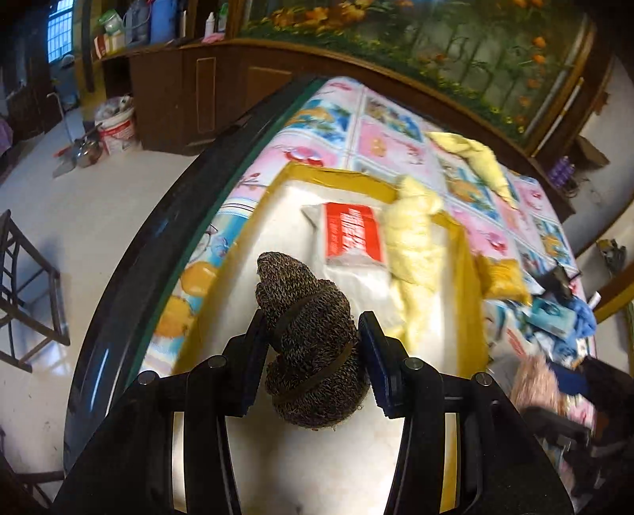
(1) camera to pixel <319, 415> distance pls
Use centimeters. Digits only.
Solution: 8.8
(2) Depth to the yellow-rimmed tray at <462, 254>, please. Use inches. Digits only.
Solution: 7.8
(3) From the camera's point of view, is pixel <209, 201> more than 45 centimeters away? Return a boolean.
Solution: false
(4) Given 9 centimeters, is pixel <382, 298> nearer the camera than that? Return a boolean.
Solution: false
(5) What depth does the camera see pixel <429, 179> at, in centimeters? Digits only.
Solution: 31.8
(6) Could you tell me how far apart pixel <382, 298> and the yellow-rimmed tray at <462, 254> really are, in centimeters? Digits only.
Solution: 10.9
